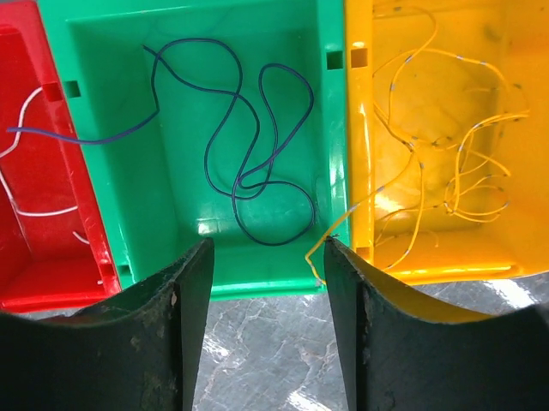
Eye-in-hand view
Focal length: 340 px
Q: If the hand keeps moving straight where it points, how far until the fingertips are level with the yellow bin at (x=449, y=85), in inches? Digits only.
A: 4.2
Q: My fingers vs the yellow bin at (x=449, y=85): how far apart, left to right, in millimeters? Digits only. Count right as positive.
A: +113
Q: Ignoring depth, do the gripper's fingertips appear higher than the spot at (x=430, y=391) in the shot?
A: yes
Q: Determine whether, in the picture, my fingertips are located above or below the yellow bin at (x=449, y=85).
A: below
